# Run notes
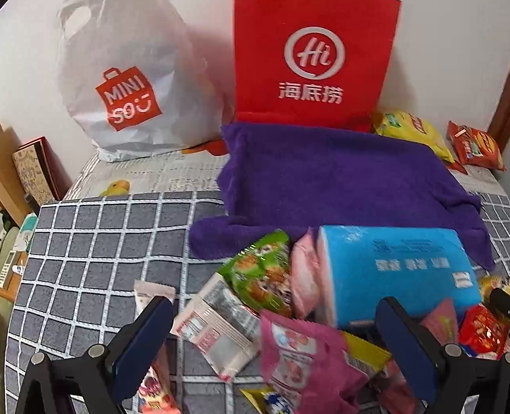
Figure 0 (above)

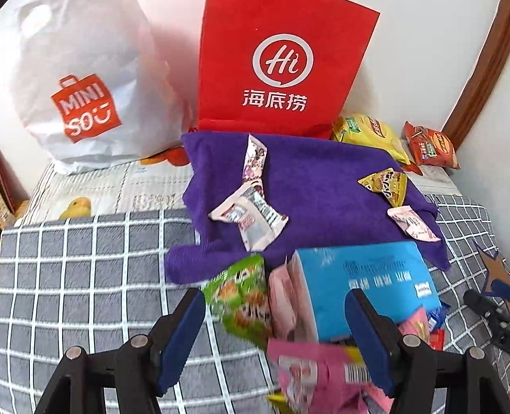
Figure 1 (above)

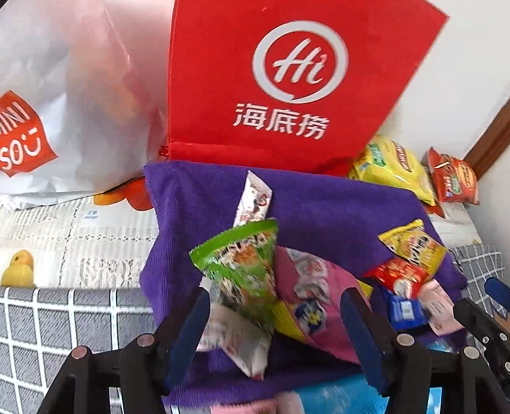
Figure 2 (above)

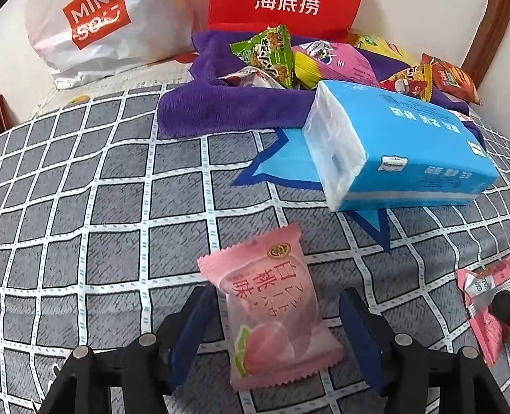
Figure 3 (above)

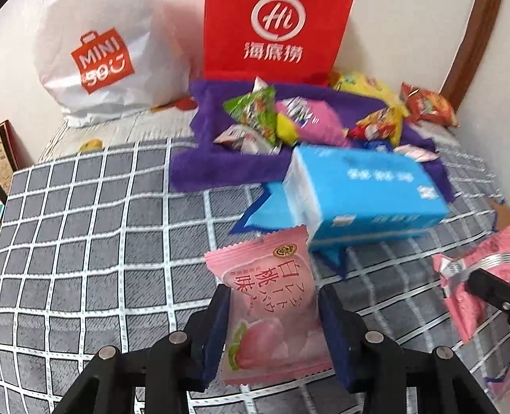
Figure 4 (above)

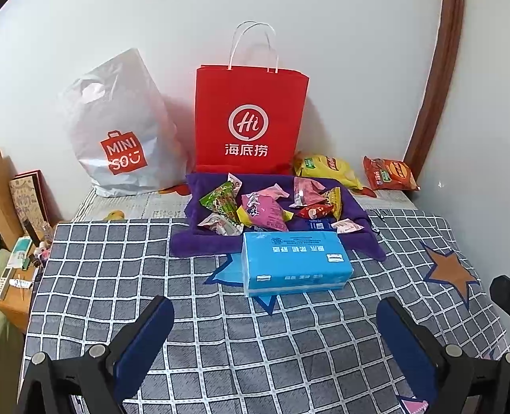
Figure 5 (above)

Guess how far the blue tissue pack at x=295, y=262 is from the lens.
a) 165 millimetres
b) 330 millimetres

b) 330 millimetres

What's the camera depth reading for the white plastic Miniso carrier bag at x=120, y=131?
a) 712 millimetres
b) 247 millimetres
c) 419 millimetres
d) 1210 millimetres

c) 419 millimetres

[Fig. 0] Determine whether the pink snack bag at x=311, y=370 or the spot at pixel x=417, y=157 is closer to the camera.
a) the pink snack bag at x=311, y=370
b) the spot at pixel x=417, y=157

a) the pink snack bag at x=311, y=370

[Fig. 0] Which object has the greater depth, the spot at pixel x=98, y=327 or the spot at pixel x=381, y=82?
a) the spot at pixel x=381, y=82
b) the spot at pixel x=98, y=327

a) the spot at pixel x=381, y=82

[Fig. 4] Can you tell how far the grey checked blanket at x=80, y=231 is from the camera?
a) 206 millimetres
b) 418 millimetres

a) 206 millimetres

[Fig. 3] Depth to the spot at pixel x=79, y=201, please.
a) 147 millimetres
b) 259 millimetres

a) 147 millimetres

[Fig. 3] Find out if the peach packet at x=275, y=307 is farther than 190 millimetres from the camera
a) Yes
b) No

b) No

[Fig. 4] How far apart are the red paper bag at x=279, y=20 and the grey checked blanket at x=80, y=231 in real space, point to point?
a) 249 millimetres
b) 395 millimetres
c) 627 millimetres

b) 395 millimetres

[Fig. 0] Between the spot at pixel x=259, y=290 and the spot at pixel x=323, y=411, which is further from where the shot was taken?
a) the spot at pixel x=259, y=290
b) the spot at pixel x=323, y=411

a) the spot at pixel x=259, y=290

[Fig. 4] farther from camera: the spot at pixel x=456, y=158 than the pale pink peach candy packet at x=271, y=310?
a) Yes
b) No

a) Yes

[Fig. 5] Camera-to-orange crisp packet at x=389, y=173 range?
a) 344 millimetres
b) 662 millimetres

b) 662 millimetres

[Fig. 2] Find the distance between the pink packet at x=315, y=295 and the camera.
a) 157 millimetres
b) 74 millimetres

a) 157 millimetres

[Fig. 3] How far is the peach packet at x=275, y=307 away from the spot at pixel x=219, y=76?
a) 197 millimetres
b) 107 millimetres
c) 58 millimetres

a) 197 millimetres

